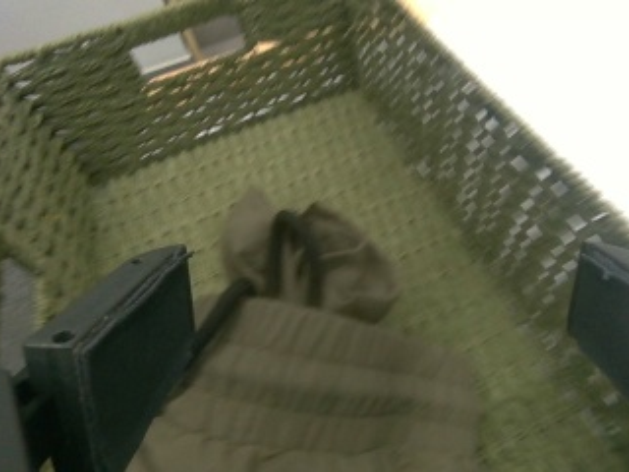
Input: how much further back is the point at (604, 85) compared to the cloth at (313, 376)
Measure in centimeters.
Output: 12.9 cm
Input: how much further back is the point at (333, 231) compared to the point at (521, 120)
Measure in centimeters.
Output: 8.4 cm
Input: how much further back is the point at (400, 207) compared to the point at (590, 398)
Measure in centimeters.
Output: 9.4 cm
